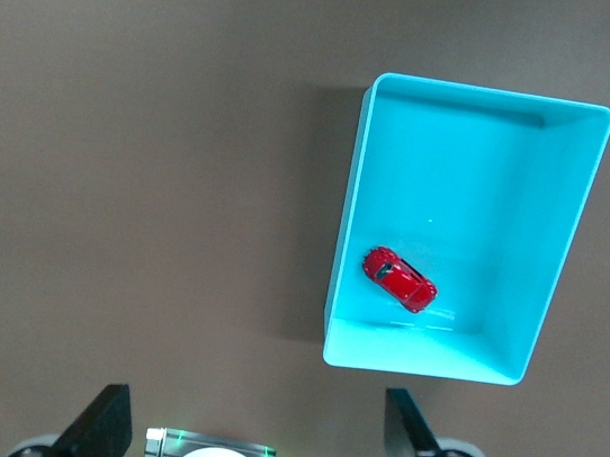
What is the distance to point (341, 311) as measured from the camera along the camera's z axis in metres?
0.50

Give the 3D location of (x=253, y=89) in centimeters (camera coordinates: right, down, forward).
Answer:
(-5.1, -13.8, 43.3)

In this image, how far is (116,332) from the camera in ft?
1.62

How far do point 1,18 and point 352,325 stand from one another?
473 mm

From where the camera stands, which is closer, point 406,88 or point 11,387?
point 406,88

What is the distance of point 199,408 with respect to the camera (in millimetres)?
528

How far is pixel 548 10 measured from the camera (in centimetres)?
43.5

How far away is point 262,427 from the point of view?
54.0 cm

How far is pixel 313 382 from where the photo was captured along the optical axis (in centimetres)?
52.5

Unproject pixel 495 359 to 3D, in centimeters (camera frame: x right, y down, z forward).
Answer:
(20.4, 14.0, 46.7)

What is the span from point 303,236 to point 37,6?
1.128 ft

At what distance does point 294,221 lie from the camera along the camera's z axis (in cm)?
47.0

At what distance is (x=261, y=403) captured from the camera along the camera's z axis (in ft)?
1.74

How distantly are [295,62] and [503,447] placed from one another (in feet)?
1.75

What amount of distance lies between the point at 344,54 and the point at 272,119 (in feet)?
0.31

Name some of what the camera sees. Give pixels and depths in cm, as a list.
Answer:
- toy [400,279]: 45.2 cm
- box [346,232]: 40.7 cm
